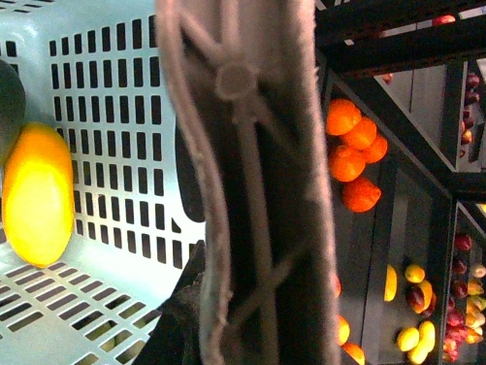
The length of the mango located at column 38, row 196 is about 4.6 inches.
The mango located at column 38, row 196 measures 2.0 inches across.
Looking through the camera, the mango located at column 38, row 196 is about 11.4 inches away.
